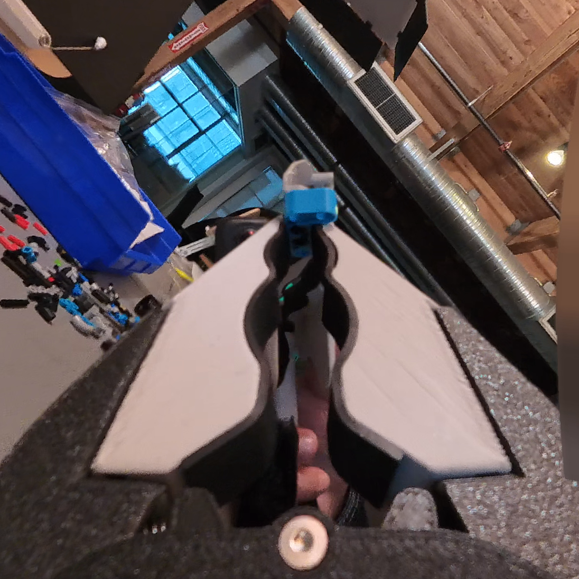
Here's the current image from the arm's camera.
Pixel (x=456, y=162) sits 4341 millimeters from the camera.
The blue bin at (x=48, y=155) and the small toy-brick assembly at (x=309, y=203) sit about 490 millimeters from each other.
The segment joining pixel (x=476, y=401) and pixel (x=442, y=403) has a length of 6 millimeters.
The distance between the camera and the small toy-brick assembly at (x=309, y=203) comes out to 121 millimeters.
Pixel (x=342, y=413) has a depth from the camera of 72 millimeters.
